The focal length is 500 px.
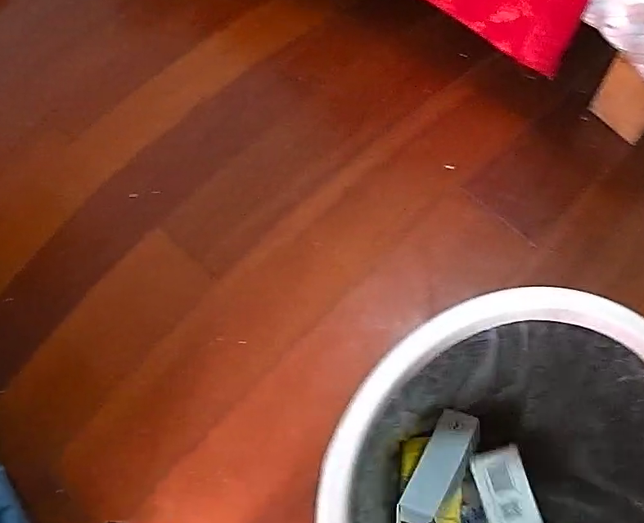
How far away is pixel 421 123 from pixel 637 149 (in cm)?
33.1

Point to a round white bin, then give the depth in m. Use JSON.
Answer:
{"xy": [528, 302], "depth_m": 0.266}

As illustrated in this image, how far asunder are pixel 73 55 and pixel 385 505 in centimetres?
90.8

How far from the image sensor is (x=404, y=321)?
1.786ft

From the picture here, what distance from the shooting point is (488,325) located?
269 millimetres

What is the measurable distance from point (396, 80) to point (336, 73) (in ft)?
0.29

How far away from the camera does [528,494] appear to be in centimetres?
37.8

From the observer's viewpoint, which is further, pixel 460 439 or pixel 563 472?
pixel 460 439

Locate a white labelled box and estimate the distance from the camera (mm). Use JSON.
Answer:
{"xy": [507, 498], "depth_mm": 380}

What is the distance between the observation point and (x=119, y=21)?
835mm

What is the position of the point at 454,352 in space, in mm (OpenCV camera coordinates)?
(78, 52, 283)

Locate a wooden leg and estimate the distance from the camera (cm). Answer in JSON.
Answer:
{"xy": [626, 106], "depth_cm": 60.0}

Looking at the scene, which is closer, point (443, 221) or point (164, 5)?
point (443, 221)

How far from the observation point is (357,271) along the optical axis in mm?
574

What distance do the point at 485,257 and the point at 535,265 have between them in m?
0.06

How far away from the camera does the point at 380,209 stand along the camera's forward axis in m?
0.61

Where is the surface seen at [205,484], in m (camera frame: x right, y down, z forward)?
(-0.127, 0.231, 0.483)

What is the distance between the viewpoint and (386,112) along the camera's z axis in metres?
0.67

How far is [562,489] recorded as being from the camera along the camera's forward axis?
359mm

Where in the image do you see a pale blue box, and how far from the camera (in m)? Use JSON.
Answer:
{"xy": [438, 474], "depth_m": 0.396}

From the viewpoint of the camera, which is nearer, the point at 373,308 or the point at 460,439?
the point at 460,439
